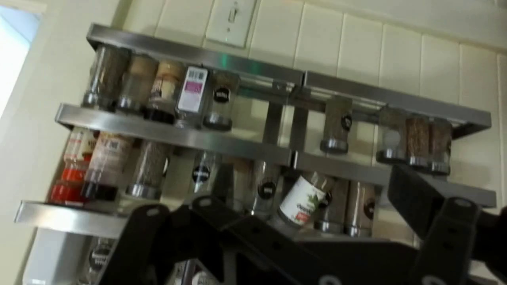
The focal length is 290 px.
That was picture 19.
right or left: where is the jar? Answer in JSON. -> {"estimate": "right"}
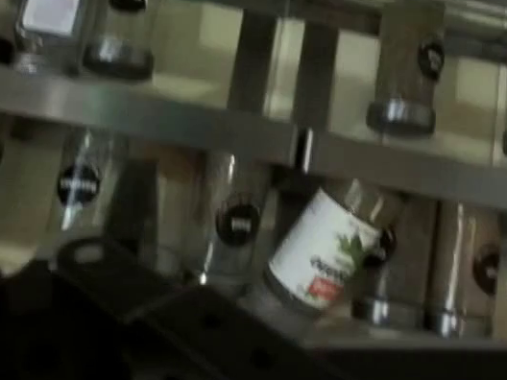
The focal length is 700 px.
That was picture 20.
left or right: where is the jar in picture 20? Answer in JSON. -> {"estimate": "right"}
